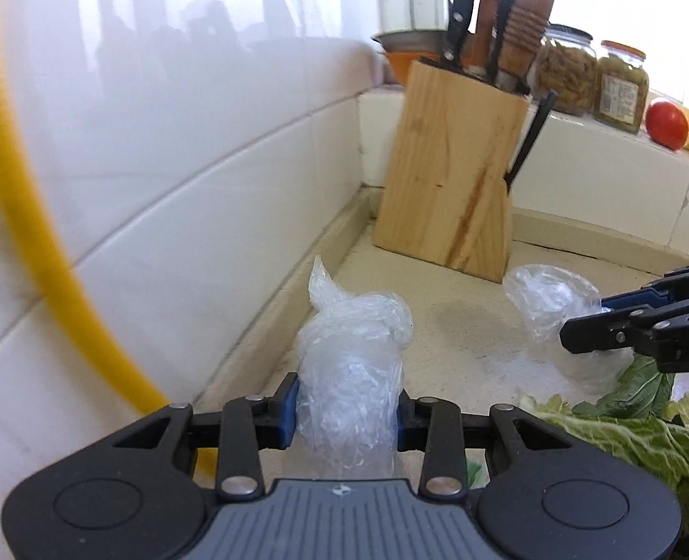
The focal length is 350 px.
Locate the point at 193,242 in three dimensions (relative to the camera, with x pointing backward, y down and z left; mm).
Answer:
(-198, -24, 92)

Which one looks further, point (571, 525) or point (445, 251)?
point (445, 251)

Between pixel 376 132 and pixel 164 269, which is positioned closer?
pixel 164 269

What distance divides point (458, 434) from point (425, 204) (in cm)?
29.7

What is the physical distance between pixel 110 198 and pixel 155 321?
7.5cm

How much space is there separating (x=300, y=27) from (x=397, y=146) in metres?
0.151

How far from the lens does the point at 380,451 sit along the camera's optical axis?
9.2cm

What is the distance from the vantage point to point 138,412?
0.146 m

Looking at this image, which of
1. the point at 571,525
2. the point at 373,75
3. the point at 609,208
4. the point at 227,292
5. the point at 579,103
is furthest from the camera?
the point at 373,75

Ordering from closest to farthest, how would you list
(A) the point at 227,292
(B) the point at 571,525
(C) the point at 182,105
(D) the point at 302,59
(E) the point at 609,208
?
(B) the point at 571,525, (C) the point at 182,105, (A) the point at 227,292, (D) the point at 302,59, (E) the point at 609,208

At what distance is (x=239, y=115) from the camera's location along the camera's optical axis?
211 mm

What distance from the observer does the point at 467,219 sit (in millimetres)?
331

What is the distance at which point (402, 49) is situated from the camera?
33.9 centimetres

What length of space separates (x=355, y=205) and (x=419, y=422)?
1.150ft

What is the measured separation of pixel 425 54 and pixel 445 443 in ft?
1.237

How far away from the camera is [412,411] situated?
107 mm

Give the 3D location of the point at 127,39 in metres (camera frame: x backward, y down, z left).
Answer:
(-0.114, -0.120, 0.104)

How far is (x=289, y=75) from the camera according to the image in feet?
0.831

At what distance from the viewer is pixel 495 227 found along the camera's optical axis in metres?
0.323

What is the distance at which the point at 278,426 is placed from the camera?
0.095 metres

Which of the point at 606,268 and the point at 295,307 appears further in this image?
the point at 606,268

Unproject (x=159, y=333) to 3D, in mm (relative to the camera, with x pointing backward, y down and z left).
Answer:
(-181, 30, 107)

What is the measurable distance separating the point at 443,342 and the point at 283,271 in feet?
0.512
